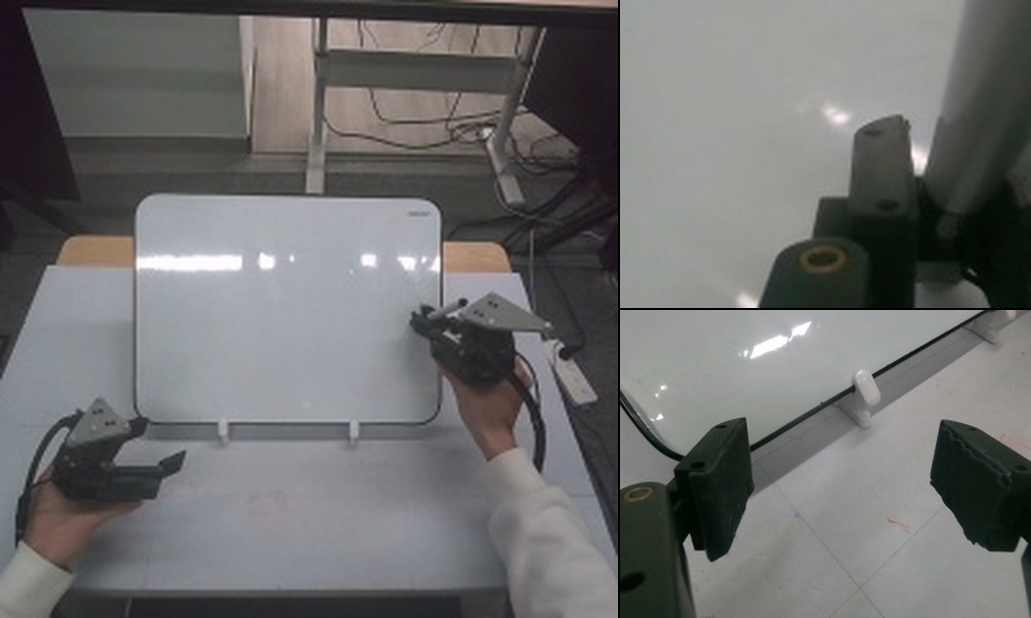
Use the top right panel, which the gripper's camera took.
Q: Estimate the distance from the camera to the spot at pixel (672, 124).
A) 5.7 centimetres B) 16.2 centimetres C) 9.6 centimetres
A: B
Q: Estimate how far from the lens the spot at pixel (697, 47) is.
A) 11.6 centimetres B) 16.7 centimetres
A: B
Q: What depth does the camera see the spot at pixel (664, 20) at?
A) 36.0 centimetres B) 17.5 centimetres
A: B
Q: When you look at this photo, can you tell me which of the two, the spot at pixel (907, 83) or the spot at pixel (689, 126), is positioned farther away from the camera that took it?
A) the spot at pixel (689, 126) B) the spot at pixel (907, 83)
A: A
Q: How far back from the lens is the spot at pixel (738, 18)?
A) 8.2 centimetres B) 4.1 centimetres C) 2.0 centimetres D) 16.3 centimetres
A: D
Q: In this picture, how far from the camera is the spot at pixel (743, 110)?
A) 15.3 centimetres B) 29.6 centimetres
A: A
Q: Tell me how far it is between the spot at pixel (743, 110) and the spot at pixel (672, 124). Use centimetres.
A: 2.2 centimetres.
